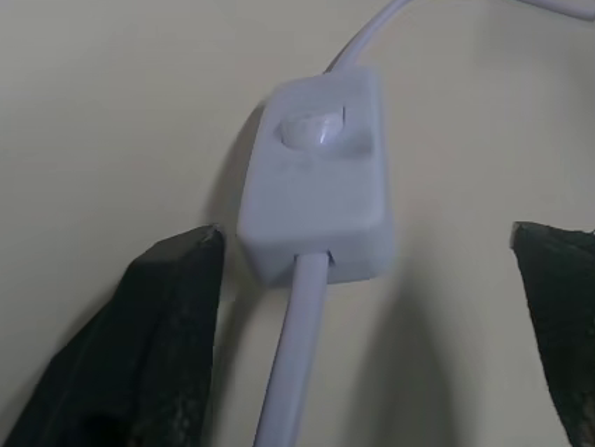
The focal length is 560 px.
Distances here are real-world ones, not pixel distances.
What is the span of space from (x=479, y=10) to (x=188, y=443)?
0.650 feet

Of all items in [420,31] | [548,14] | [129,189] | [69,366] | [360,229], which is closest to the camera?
[69,366]

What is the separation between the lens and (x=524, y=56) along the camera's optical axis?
0.21m

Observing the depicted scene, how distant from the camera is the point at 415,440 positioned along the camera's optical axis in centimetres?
10.4

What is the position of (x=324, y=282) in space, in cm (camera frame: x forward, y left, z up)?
(9.3, -0.5, -1.0)

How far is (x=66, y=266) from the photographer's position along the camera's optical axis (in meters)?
0.10

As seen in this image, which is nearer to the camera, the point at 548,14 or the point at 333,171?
the point at 333,171

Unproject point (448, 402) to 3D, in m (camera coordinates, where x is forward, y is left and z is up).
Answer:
(0.111, -0.030, -0.036)

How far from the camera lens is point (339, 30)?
0.546ft

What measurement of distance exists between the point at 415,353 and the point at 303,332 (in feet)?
0.13

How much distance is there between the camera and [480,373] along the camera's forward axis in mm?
117

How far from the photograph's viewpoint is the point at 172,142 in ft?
0.41

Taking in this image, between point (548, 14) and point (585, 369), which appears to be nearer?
point (585, 369)

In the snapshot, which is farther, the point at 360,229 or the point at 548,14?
the point at 548,14

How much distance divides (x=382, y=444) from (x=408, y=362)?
18mm

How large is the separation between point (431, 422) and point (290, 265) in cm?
4.2

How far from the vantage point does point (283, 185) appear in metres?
0.10

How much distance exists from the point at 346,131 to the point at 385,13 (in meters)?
0.09

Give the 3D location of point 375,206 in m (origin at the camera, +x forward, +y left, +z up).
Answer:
(0.095, -0.014, 0.003)

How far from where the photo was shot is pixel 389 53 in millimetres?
169

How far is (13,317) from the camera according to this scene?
92mm

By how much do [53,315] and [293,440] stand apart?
0.05 metres

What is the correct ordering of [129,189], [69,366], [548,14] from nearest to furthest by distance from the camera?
[69,366] < [129,189] < [548,14]
